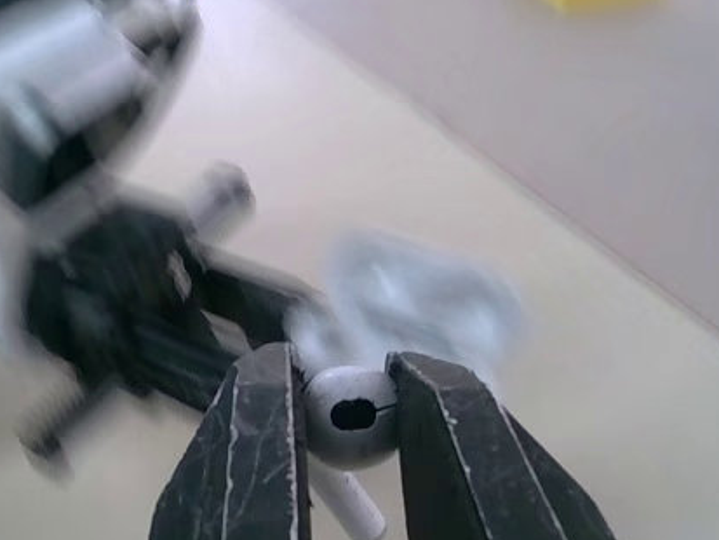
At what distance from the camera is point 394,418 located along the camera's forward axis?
0.10m

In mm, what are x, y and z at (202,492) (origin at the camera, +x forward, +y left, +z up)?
(65, 15, -22)

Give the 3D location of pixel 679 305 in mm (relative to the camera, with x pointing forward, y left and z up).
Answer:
(368, -166, -19)

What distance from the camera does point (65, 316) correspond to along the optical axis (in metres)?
0.21

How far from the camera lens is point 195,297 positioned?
8.85 inches

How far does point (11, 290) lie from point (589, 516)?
0.21 metres

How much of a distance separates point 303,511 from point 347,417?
3.1 cm

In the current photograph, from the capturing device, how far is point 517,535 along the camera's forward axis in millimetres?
62

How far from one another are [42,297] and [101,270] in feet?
0.09

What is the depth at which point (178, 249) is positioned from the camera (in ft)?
0.73

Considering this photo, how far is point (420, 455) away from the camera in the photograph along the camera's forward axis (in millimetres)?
83

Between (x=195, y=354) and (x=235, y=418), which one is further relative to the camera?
(x=195, y=354)

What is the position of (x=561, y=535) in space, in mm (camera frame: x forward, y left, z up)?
(63, -18, -24)

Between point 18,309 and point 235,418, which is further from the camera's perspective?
point 18,309

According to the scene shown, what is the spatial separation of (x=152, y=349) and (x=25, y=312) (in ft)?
0.17

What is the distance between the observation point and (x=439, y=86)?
555mm

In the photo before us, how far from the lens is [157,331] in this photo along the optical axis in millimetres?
206

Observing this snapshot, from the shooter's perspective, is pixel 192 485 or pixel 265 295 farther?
pixel 265 295

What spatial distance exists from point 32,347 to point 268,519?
194mm

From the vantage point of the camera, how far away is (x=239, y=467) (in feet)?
0.22

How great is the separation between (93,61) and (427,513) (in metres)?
0.16
